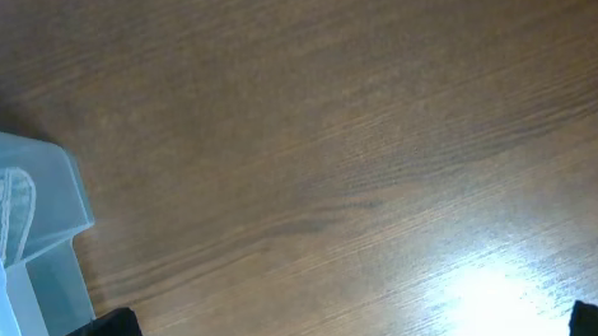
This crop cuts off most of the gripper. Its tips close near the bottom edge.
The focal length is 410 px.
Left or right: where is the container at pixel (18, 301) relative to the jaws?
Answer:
Left.
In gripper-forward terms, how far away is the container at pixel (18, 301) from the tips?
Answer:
8 centimetres.
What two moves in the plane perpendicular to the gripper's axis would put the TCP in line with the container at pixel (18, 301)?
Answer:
Left 16 centimetres, then down 6 centimetres.
